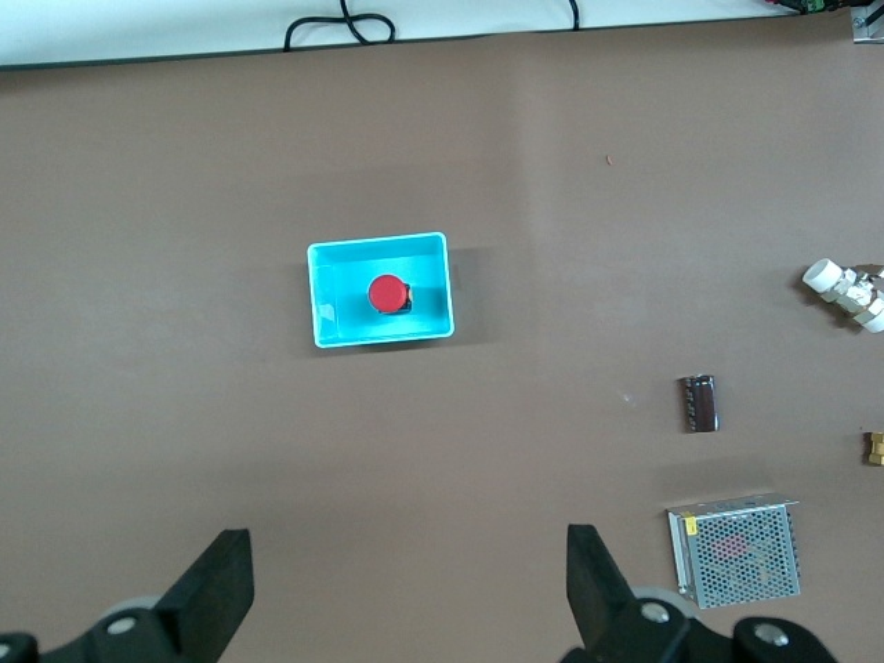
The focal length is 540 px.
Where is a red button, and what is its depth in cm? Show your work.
Location: (388, 290)
Edges: (369, 294), (408, 294)
Size in the image = 408 - 369 = 39 px
Actual size ≈ 3.9 cm
Distance = focal length * actual size / size in the image = 540 * 3.9 / 39 = 54.0 cm
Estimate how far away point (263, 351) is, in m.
0.621
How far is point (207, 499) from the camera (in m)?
0.616
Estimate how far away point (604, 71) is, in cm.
62.2
